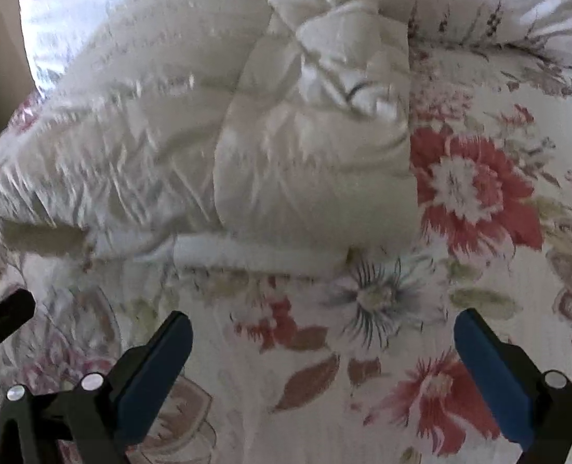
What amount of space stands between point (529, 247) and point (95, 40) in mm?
332

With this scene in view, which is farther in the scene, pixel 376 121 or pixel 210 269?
pixel 210 269

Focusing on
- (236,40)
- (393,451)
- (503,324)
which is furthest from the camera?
(236,40)

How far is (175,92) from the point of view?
133 millimetres

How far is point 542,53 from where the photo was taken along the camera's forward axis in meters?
0.280

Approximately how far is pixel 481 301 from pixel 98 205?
0.623 ft

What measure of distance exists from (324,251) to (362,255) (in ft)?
0.116

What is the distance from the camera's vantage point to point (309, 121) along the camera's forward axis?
0.126m

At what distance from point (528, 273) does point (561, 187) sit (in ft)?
0.313

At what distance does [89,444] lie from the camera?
45 millimetres

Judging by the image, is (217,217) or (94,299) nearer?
(217,217)

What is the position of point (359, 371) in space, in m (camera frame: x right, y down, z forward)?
(0.031, 0.062, 0.129)

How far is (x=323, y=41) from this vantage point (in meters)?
0.154

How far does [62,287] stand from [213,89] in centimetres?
15.5

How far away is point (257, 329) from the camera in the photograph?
0.484 feet

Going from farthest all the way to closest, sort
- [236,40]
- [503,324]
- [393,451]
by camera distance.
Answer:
[236,40], [503,324], [393,451]

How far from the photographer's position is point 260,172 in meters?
0.120

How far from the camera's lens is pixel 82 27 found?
1.037 ft

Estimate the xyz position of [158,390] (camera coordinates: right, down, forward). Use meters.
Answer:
(-0.039, 0.046, 0.082)

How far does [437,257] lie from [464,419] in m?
0.088

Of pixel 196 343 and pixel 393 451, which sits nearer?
pixel 393 451

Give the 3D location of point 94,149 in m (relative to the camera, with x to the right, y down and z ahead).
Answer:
(-0.087, -0.036, 0.123)

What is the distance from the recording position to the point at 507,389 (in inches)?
2.44
